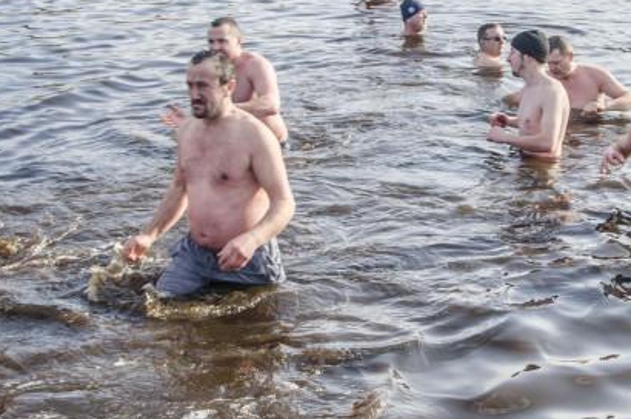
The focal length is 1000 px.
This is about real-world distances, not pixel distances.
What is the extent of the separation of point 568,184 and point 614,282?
6.65ft

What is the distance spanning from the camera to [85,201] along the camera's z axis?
8.28m

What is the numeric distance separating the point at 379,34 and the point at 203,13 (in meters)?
2.80

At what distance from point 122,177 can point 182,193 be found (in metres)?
2.45

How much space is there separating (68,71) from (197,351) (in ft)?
22.7

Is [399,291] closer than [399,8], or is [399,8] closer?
[399,291]

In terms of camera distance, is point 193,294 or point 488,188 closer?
point 193,294

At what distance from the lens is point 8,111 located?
413 inches

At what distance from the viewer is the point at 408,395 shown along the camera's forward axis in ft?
17.4

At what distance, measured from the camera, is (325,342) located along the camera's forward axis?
19.4ft

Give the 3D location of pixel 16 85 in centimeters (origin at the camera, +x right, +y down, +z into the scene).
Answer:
(-319, -137, 1139)

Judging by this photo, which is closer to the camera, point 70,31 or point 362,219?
point 362,219

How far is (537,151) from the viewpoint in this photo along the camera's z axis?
8619 millimetres

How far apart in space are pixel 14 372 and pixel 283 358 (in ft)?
4.67

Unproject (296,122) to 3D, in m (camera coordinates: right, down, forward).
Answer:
(-0.18, -0.87, 10.11)

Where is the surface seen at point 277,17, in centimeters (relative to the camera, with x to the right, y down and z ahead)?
(-54, -277, 1454)

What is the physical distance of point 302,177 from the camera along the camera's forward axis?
866 cm

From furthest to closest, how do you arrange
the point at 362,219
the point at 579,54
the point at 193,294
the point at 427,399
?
the point at 579,54 → the point at 362,219 → the point at 193,294 → the point at 427,399

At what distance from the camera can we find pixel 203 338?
6055mm

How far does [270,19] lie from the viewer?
14448 millimetres

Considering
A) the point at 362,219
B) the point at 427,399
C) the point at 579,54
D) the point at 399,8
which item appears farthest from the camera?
the point at 399,8

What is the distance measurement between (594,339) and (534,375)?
1.81ft

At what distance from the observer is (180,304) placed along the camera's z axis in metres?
6.41
